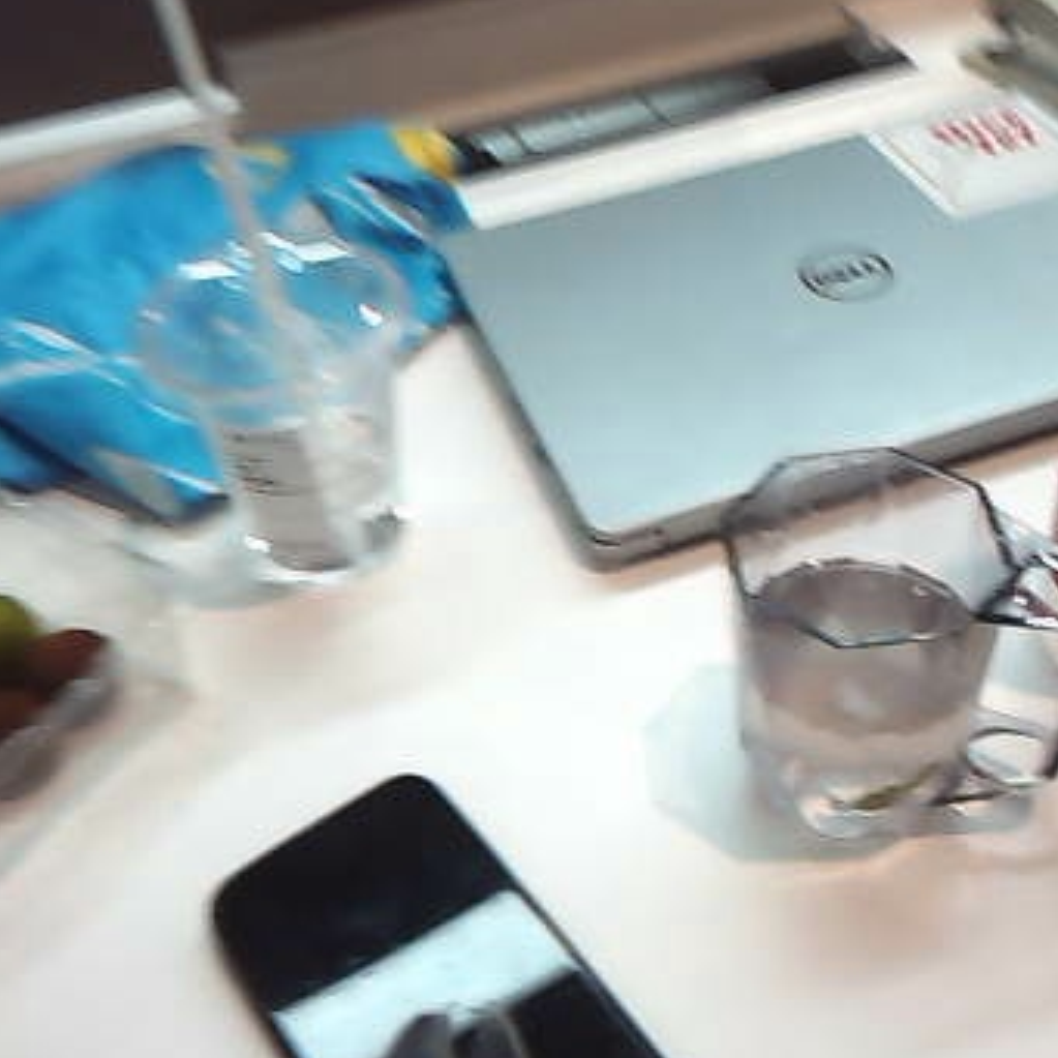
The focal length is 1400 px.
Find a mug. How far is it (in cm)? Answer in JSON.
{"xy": [876, 566], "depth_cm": 43.0}
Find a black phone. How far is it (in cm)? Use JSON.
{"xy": [380, 919], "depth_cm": 41.9}
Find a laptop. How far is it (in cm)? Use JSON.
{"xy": [885, 286], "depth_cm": 61.8}
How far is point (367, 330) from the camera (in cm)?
47.5
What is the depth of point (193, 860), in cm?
45.2
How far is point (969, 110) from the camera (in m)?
0.727
